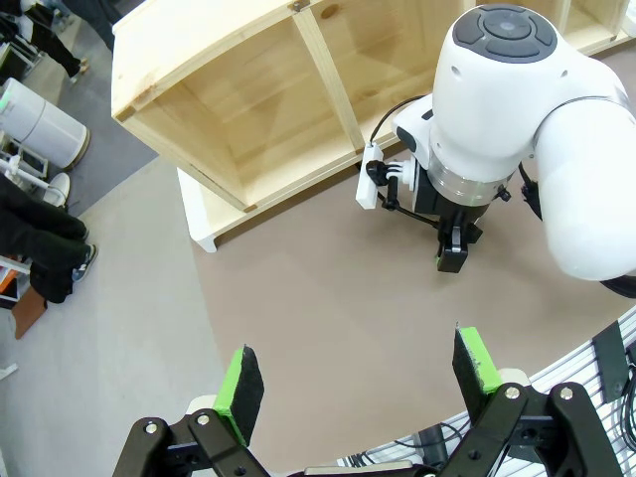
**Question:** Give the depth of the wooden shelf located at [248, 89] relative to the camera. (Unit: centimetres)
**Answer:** The camera is 55.8 centimeters from the wooden shelf located at [248, 89].

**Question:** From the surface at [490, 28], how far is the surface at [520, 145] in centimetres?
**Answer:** 9.1 centimeters

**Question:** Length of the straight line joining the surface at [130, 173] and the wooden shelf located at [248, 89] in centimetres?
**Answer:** Close to 168.0 centimeters.

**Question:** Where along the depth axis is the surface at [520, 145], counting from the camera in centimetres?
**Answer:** I'd estimate 23.1 centimeters.

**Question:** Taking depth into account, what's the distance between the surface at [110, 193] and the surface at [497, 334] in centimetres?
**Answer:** The distance is about 217.9 centimeters.

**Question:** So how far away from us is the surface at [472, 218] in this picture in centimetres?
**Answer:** Close to 38.1 centimeters.

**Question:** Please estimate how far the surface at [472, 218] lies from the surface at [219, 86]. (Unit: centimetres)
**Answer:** Roughly 42.7 centimeters in a straight line.

